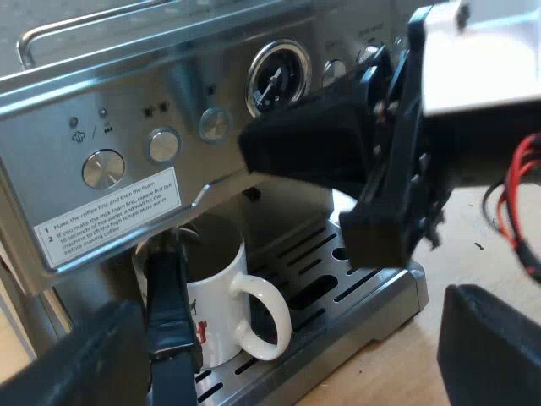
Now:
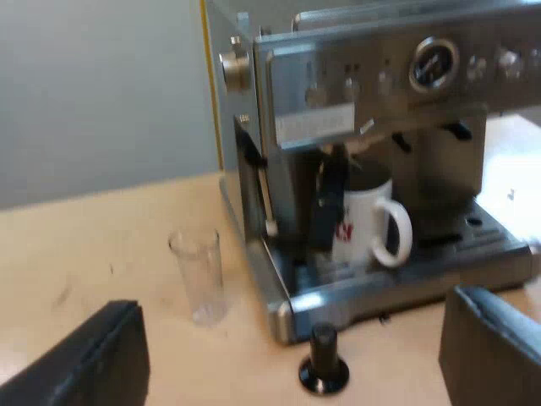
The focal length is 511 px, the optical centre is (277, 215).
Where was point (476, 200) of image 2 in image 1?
[330, 219]
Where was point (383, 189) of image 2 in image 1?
[236, 262]
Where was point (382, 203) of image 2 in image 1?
[240, 284]
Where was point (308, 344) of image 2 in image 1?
out of view
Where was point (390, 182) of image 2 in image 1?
[242, 248]
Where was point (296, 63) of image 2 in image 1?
[46, 121]
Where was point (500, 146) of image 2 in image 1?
hidden
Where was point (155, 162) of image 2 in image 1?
out of view
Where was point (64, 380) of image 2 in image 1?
on the gripper
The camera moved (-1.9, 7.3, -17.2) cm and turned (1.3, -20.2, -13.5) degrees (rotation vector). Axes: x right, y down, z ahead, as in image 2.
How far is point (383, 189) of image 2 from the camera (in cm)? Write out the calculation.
Same point in image 1: (236, 262)
Lens distortion: small
Corrected for the turn = (236, 262) rotated by (-1.3, 20.2, 13.5) degrees = (406, 286)
Parallax in y = 286 - 189 = 97 px
Pixels from centre = 286 - 215 = 71 px
Depth = (focal length · move down - pixels from centre · move ahead) / parallax = (511 · 7.3 - 71 · (-17.2)) / 97 = (3730.3 - (-1221.2)) / 97 = 4951.5 / 97 = 51.0 cm
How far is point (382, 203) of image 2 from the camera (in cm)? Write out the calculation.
Same point in image 1: (240, 284)
Lens distortion: small
Corrected for the turn = (240, 284) rotated by (-1.3, 20.2, 13.5) degrees = (405, 309)
Parallax in y = 309 - 203 = 106 px
Pixels from centre = 309 - 215 = 94 px
Depth = (focal length · move down - pixels from centre · move ahead) / parallax = (511 · 7.3 - 94 · (-17.2)) / 106 = (3730.3 - (-1616.8)) / 106 = 5347.1 / 106 = 50.4 cm
